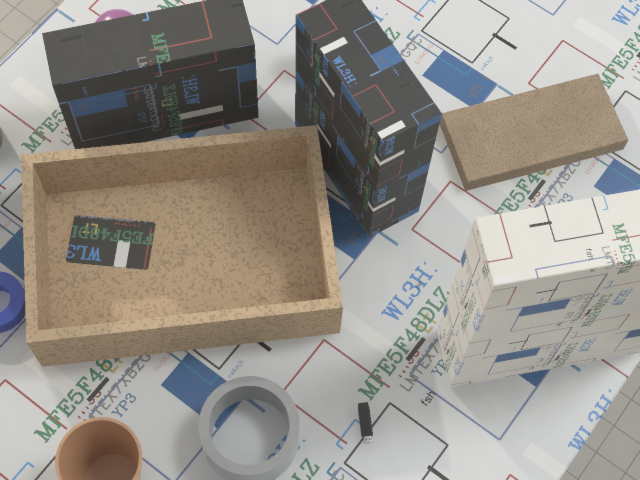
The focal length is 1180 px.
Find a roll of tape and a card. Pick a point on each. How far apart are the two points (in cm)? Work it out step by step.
Roll of tape: pixel (241, 393), depth ~ 114.3 cm
Card: pixel (110, 242), depth ~ 122.7 cm
Difference across the image ~ 20.4 cm
Depth difference = 122.7 - 114.3 = 8.4 cm
Distance = sqrt(difference across the image**2 + depth difference**2) = sqrt(20.4**2 + 8.4**2) = 22.1 cm
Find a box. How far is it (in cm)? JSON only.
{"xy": [364, 112], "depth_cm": 105.7}
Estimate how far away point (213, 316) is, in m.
1.12
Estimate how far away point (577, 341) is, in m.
1.11
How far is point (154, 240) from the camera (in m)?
1.23
